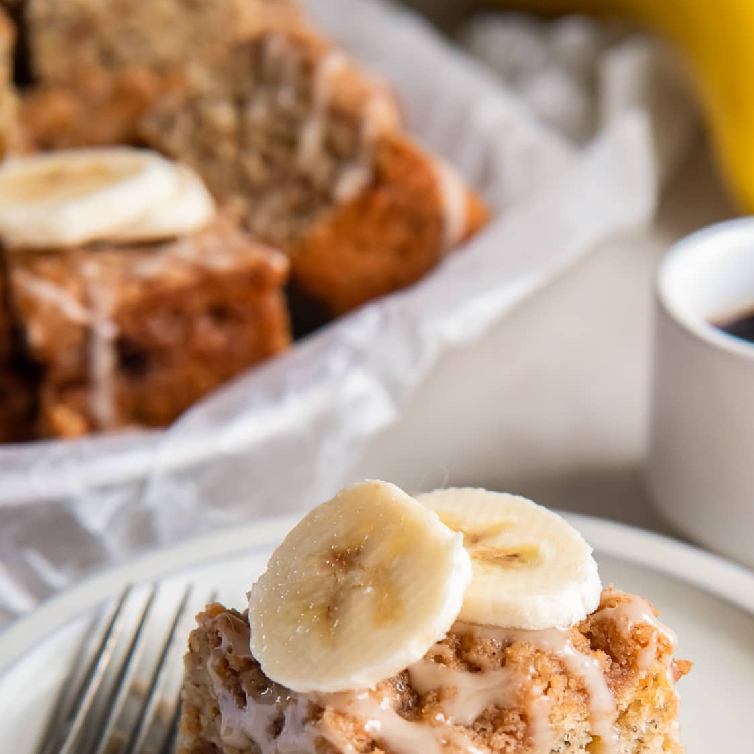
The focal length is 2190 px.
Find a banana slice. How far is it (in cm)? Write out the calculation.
Position in the image: (357, 591)
Endpoints: (264, 667), (444, 524)
Span in pixels = sqrt((444 - 264)^2 + (667 - 524)^2) = 230 px
Actual span: about 3.3 cm
Distance = focal length * actual span / span in pixels = 2190 * 3.3 / 230 = 31.4 cm
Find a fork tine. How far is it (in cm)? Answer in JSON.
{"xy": [155, 726], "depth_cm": 37.0}
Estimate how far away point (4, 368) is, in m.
0.47
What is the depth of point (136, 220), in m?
0.46
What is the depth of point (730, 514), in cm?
42.1
